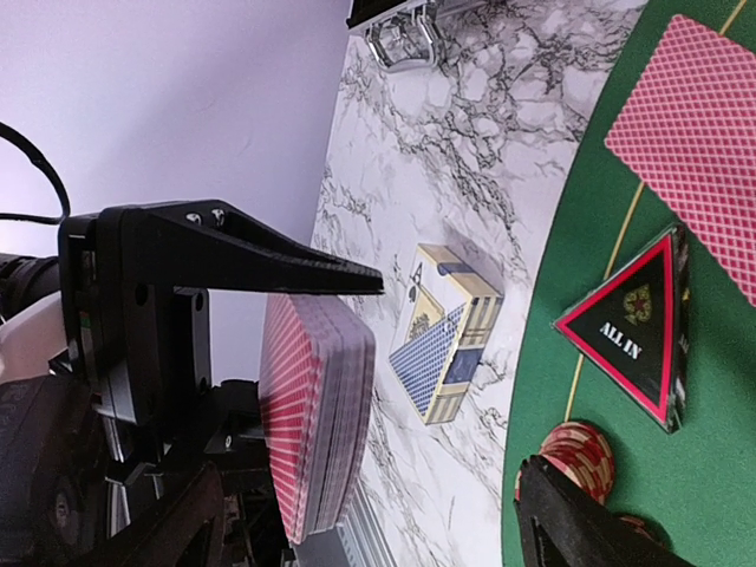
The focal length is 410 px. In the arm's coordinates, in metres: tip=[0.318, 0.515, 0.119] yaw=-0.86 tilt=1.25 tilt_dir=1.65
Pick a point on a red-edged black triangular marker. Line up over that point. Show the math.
Red-edged black triangular marker: pixel (629, 325)
Spot straight below the gripper: (372, 486)
Offset right in the picture ≈ 0.015 m
Offset up in the picture ≈ 0.039 m
Picture right, in the arm's axes = (cos(yaw), sin(yaw)) = (cos(-0.86), sin(-0.86)) = (0.652, -0.758)
Picture up, in the arm's axes = (-sin(yaw), cos(yaw)) = (0.758, 0.652)
Move = offset right * picture right + offset up * picture up = 0.015 * (0.652, -0.758) + 0.039 * (0.758, 0.652) = (0.039, 0.014) m
Goal = tip + move = (0.318, 0.515) + (0.039, 0.014) = (0.357, 0.529) m
Distance to move = sqrt(0.039^2 + 0.014^2) = 0.041 m
Already lined up (within 0.02 m)? 0.041 >= 0.02, so no
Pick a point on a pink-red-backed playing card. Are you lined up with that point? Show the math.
Pink-red-backed playing card: pixel (683, 130)
Spot straight below the gripper: (372, 486)
Offset right in the picture ≈ 0.046 m
Offset up in the picture ≈ 0.102 m
Picture right, in the arm's axes = (cos(yaw), sin(yaw)) = (cos(-0.86), sin(-0.86)) = (0.652, -0.758)
Picture up, in the arm's axes = (-sin(yaw), cos(yaw)) = (0.758, 0.652)
Move = offset right * picture right + offset up * picture up = 0.046 * (0.652, -0.758) + 0.102 * (0.758, 0.652) = (0.107, 0.032) m
Goal = tip + move = (0.318, 0.515) + (0.107, 0.032) = (0.425, 0.547) m
Distance to move = sqrt(0.107^2 + 0.032^2) = 0.112 m
Lined up (within 0.02 m)? 0.112 >= 0.02, so no
